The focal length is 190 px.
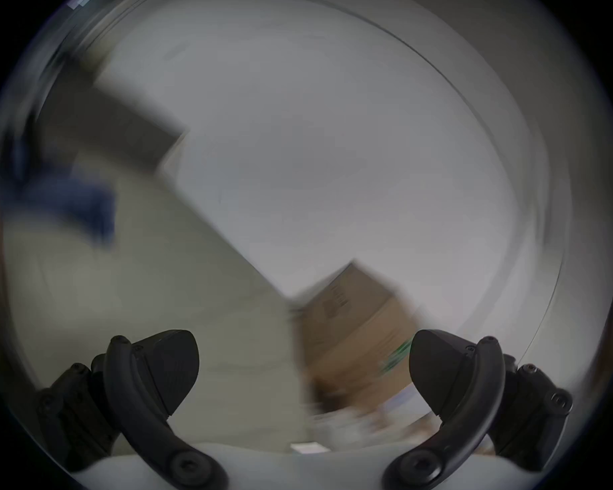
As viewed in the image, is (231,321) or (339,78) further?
(339,78)

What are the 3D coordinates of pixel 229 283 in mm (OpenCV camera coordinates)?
(-330, 168, 764)

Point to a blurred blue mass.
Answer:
[83,201]

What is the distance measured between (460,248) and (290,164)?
5.135ft

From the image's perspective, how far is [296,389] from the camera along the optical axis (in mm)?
548

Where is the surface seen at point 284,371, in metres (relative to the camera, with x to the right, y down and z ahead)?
(-0.077, 0.455, 0.585)

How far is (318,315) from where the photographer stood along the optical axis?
1.004 meters

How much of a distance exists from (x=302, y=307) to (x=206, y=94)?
1.811m

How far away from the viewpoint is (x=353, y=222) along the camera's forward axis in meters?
1.245

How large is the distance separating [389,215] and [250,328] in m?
1.129

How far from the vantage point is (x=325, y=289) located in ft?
4.130

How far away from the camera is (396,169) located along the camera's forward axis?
1218 millimetres

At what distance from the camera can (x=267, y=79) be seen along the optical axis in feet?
3.548

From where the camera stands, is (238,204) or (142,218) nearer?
(142,218)

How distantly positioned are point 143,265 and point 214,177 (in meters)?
0.934

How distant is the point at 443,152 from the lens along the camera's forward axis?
1222mm

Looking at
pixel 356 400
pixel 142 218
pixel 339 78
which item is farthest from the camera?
pixel 339 78

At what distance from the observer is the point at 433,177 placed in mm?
1235
